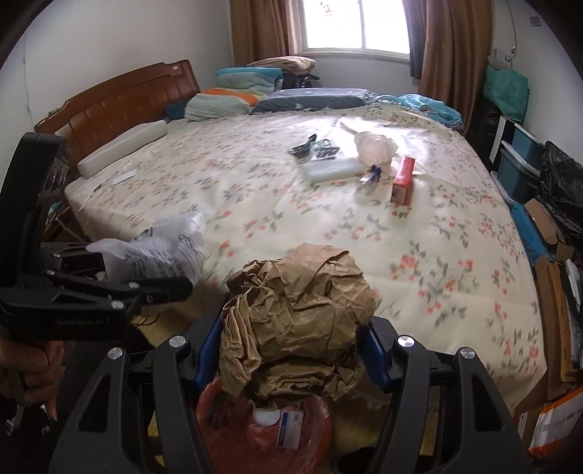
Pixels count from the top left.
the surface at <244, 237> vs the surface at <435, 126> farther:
the surface at <435, 126>
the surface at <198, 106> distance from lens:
116.8 centimetres
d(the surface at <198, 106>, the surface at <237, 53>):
143.6 centimetres
